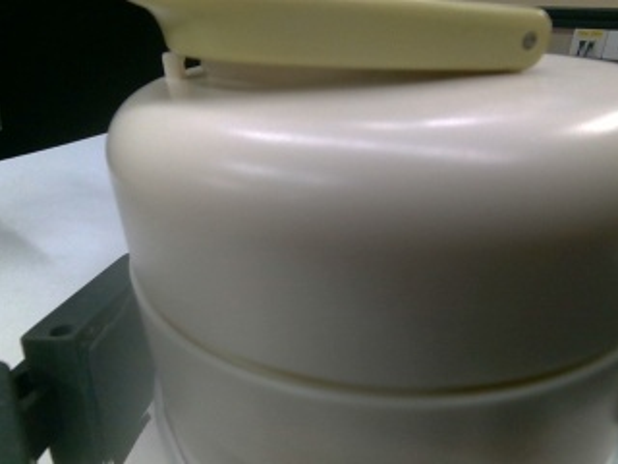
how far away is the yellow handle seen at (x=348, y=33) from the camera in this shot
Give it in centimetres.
5.5 centimetres.
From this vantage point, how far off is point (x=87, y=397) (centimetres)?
6.2 centimetres.
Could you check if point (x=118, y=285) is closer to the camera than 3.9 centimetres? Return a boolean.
False
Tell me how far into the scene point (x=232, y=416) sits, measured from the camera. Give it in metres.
0.062 metres.
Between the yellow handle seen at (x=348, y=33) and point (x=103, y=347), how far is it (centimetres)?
5.7 centimetres.
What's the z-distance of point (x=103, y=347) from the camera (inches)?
2.5 inches.
